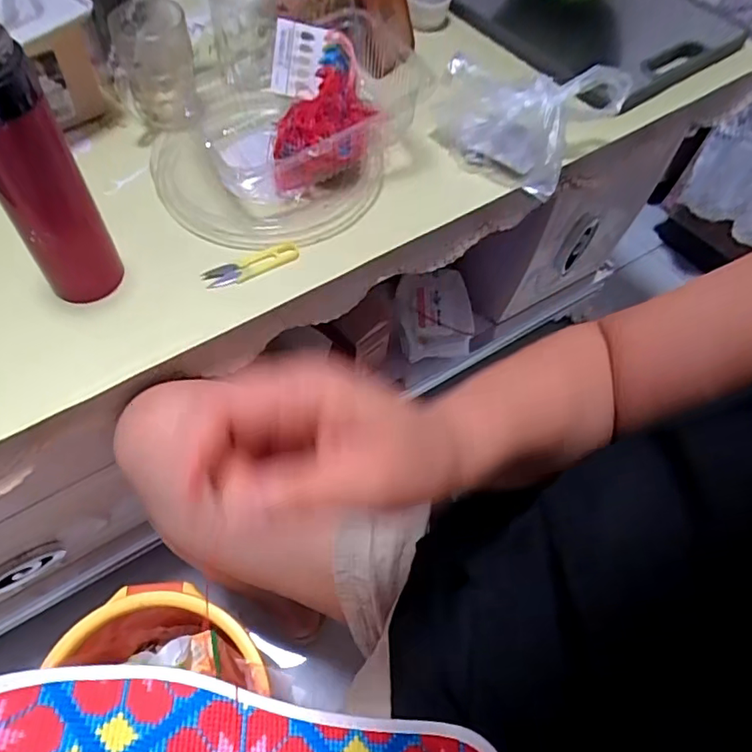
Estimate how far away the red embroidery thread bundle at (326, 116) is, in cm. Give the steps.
Edge pixels: (352, 52), (276, 188)
Actual size ≈ 15.5 cm
Size in the image = sqrt((352 - 276)^2 + (188 - 52)^2) = 156 px
Focal length ≈ 530 px
Depth = focal length * actual size / size in the image = 530 * 15.5 / 156 = 52.7 cm
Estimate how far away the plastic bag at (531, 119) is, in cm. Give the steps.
Edge pixels: (435, 93), (629, 92)
Actual size ≈ 20.1 cm
Size in the image = sqrt((629 - 435)^2 + (93 - 92)^2) = 194 px
Depth = focal length * actual size / size in the image = 530 * 20.1 / 194 = 54.9 cm
